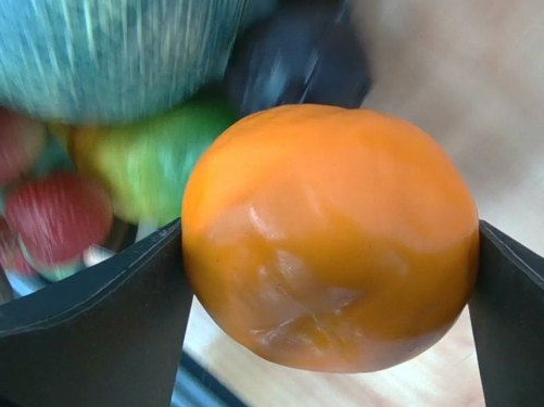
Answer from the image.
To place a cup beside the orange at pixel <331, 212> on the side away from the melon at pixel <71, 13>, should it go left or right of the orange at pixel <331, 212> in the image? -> right
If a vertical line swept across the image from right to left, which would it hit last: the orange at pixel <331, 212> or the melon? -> the melon
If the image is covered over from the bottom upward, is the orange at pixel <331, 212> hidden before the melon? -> yes
